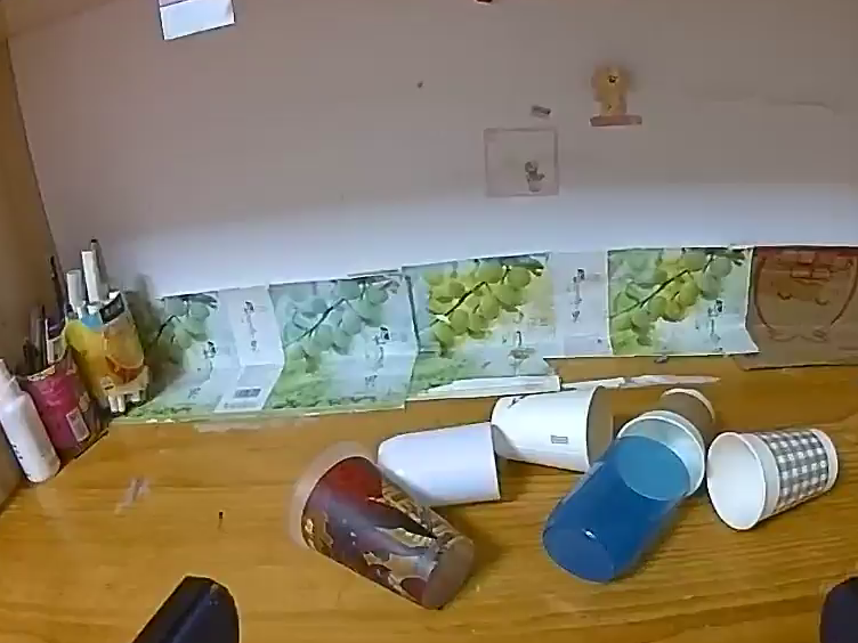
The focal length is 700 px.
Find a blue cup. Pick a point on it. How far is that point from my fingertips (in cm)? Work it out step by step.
Where the fingertips would meet: at (520, 563), depth ≈ 13.1 cm
Blue cup: at (599, 534), depth ≈ 44.4 cm
Ahead = object depth − fingertip depth = 44.4 − 13.1 = 31.3 cm
Right of the fingertips ≈ 5.0 cm
Down from the fingertips ≈ 6.4 cm
Straight-line distance = √(ahead² + right² + down²) = √(31.3² + 5.0² + 6.4²) = 32.3 cm
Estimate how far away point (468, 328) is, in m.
0.755
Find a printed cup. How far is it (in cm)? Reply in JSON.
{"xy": [770, 472], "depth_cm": 46.7}
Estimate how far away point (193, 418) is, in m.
0.684
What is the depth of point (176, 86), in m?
0.605
